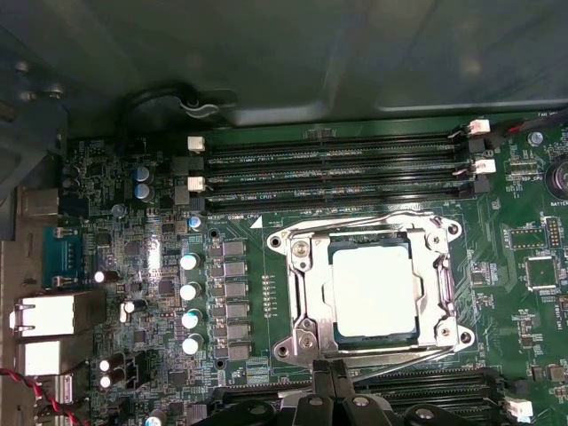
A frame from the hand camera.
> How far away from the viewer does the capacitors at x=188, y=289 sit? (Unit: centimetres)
About 17.4 centimeters
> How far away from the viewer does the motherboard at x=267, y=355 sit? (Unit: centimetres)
About 17.8 centimeters
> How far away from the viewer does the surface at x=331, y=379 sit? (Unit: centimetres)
About 12.4 centimeters
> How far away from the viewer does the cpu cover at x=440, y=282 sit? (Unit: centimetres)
About 17.7 centimeters
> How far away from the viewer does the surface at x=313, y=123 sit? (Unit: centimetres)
About 19.2 centimeters
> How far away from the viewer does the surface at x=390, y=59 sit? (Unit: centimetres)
About 13.9 centimeters
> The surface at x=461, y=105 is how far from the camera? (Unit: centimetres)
About 18.5 centimeters
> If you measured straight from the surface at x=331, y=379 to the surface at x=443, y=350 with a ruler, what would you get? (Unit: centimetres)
About 8.4 centimeters
